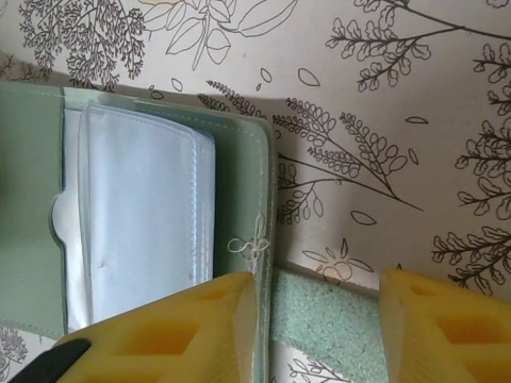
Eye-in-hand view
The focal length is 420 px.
In this wrist-camera shot, is the green card holder near <15, 118> to the right or the left of the wallet near <214, 230>? Return JSON.
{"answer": "left"}
As seen in the frame, should the green card holder near <15, 118> be carried up or down to reach the wallet near <214, 230>? Return JSON.
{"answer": "down"}
Is a 5 cm forward movement of the gripper going to undershoot the green card holder near <15, 118> with the fingertips? Return JSON.
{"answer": true}
